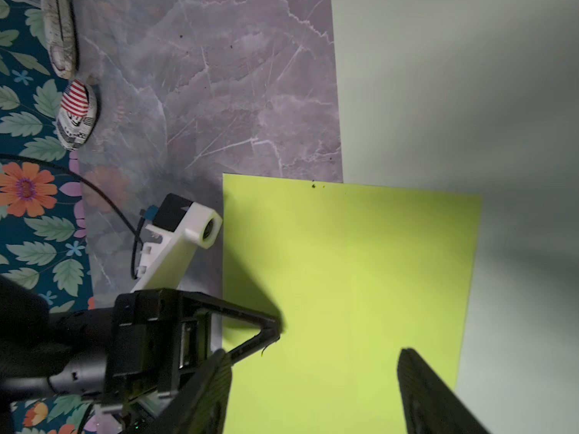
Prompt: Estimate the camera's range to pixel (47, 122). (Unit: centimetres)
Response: 60.9

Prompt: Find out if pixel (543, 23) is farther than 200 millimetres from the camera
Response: nope

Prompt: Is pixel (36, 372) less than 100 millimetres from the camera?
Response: nope

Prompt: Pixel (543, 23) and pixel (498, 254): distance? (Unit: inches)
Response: 3.8

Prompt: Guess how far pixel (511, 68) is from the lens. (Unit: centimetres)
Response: 11.0

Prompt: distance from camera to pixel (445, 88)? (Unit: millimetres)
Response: 127

